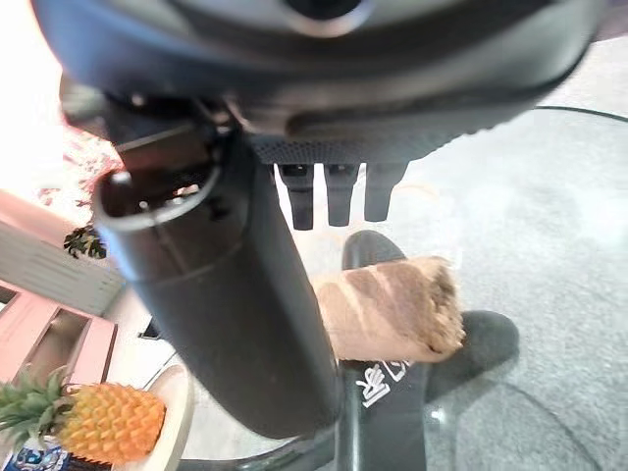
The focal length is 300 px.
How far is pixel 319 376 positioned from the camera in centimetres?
9.2

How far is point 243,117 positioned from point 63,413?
0.499m

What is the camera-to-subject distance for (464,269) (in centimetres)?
63.0

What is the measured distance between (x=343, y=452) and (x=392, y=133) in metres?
0.265

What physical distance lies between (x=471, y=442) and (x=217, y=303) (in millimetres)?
565

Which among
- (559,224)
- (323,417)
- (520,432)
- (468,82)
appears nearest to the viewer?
(468,82)

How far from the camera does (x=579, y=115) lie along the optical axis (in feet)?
2.123

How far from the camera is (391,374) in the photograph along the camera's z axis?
25.1cm

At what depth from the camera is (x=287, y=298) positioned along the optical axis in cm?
7.9

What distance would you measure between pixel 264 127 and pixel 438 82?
3.4 cm

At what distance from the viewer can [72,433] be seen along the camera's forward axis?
14.57 inches

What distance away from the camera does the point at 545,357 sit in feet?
1.494

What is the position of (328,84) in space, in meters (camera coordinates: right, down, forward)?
(0.003, -0.027, 0.050)

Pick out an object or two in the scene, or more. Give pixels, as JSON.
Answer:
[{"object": "pineapple", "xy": [88, 423]}]

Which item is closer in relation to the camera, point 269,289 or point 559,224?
point 269,289

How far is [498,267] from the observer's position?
58.1 cm

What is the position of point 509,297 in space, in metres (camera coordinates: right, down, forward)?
(0.355, 0.094, 0.535)

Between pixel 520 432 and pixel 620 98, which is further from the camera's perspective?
pixel 620 98
